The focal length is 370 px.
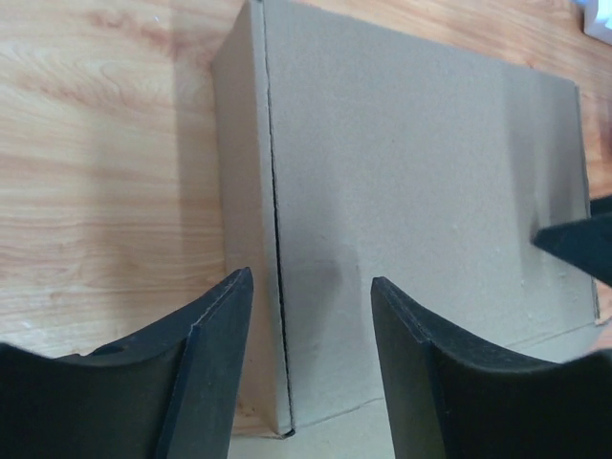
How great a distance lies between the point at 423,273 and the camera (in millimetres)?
190

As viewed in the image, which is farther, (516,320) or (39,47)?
(516,320)

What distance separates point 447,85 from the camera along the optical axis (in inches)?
8.14

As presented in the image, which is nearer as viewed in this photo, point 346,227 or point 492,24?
point 346,227

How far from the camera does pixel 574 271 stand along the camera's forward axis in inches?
10.30

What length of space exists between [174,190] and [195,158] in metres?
0.021

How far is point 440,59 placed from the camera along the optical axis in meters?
0.206

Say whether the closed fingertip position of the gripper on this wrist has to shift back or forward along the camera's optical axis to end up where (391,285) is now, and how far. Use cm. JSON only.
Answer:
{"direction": "back", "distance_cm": 2.1}

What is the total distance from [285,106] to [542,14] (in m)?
0.364

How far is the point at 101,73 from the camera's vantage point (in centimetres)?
17.8

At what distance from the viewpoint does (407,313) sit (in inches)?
3.95

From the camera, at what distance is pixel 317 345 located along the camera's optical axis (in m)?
0.158

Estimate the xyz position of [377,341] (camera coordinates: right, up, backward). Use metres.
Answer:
(0.023, -0.038, -0.130)

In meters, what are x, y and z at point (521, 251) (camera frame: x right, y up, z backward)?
(0.131, -0.011, -0.232)

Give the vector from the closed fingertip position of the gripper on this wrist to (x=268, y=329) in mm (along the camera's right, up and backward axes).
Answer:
(-17, -21, -2)

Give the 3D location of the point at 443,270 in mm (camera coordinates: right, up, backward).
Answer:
(69, -20, -197)

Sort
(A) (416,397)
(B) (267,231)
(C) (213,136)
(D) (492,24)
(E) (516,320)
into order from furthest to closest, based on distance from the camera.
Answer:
(D) (492,24)
(E) (516,320)
(C) (213,136)
(B) (267,231)
(A) (416,397)

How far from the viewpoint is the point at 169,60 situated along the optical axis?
0.635ft

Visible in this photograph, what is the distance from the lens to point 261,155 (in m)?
0.153

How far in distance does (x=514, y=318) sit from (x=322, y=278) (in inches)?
5.49

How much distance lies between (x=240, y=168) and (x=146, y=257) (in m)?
0.065

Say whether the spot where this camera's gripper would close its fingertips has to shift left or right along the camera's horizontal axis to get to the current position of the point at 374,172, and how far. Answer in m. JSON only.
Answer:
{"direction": "right", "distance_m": 0.031}

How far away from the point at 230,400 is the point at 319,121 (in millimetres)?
116

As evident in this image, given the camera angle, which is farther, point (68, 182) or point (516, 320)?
point (516, 320)

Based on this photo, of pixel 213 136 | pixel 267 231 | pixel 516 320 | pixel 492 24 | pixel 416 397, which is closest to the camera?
pixel 416 397

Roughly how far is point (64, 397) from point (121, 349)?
0.029 m

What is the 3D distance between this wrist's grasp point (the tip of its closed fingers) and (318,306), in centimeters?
1.7
